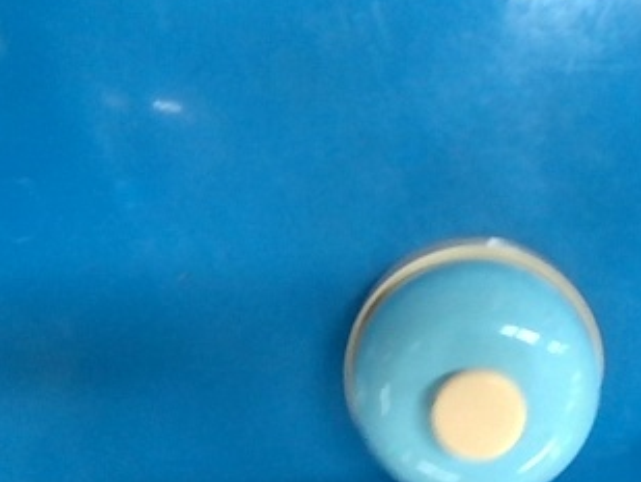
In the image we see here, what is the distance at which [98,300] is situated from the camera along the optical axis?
220mm

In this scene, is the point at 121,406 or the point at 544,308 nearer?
the point at 544,308

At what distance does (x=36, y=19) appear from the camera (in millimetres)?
212

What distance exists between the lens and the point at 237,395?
21.9 cm

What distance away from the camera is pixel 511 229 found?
0.203 metres

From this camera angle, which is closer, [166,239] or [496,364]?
[496,364]

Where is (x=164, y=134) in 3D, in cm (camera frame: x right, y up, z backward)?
(-3.9, 2.7, -21.2)

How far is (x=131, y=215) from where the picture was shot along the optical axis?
216 mm

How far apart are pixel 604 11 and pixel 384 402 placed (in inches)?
4.27

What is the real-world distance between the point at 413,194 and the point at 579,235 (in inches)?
1.73

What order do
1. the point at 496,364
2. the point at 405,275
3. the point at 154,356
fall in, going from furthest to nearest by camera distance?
the point at 154,356, the point at 405,275, the point at 496,364

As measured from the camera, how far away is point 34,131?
0.216 metres

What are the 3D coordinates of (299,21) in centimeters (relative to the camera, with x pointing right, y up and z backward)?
(-0.5, 5.4, -20.3)

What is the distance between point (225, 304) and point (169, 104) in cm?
5.3

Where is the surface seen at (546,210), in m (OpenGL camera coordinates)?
(0.058, 0.008, -0.201)

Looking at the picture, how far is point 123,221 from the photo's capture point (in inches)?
8.51

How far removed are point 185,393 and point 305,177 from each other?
2.62 inches

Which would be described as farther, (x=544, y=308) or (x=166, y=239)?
(x=166, y=239)

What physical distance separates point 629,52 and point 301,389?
0.396ft

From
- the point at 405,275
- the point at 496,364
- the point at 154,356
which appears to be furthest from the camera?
the point at 154,356

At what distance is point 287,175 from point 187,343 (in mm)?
52

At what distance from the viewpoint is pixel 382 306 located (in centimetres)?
19.1

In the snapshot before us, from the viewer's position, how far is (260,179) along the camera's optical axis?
0.689 ft
